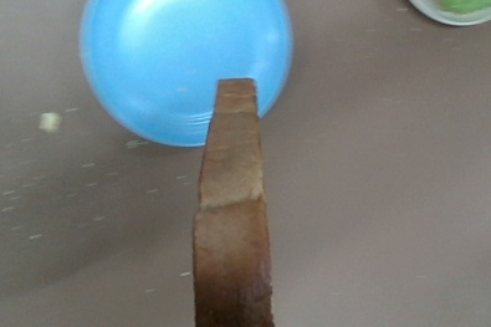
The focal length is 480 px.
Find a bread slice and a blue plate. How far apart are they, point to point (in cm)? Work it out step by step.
Bread slice: pixel (230, 225), depth ≈ 12.3 cm
Blue plate: pixel (183, 16), depth ≈ 47.2 cm
Gap across the image ≈ 17.0 cm
Depth gap = 47.2 - 12.3 = 34.9 cm
Total distance = sqrt(gap across the image^2 + depth gap^2) = sqrt(17.0^2 + 34.9^2) = 38.8 cm
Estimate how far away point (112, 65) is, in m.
0.461
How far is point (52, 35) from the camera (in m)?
0.450
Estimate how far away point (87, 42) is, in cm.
44.2
